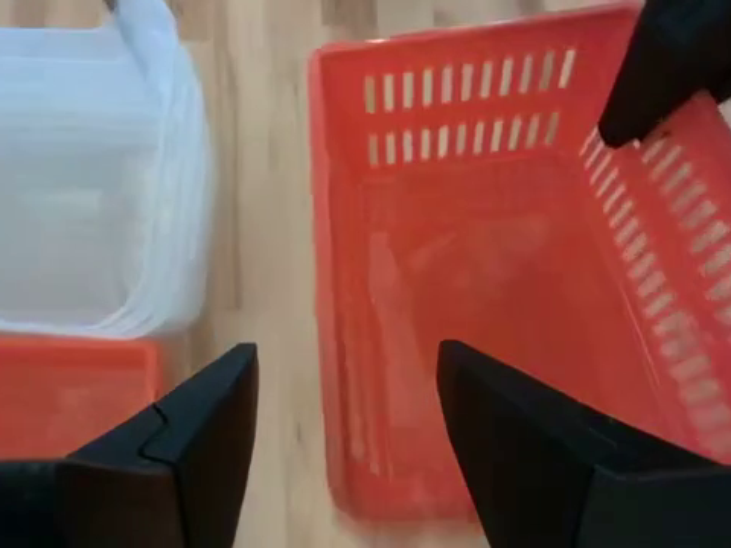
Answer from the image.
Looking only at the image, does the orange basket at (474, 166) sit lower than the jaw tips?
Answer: No.
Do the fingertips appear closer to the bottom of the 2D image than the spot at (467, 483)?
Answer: No.
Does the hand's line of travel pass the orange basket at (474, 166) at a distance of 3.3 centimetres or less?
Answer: no
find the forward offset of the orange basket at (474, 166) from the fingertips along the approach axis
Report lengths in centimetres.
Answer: 14.6 centimetres forward.
